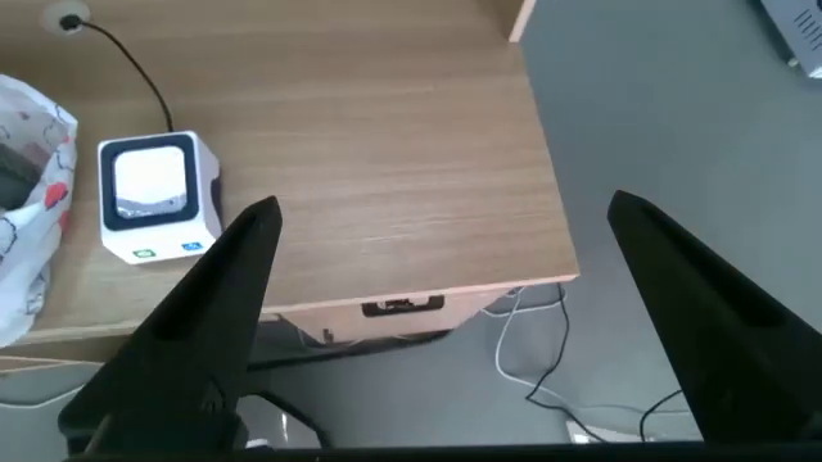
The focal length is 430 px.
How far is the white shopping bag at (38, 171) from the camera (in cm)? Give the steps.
True span ≈ 21.9 cm
Endpoints: (38, 93), (38, 312)
Span in pixels = 312 − 93 = 219 px
Distance from the camera = focal length × true span ÷ span in pixels = 430 × 21.9 ÷ 219 = 43.0 cm
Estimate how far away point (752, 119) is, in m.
1.537
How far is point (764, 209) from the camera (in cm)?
140.3
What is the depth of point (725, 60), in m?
1.630
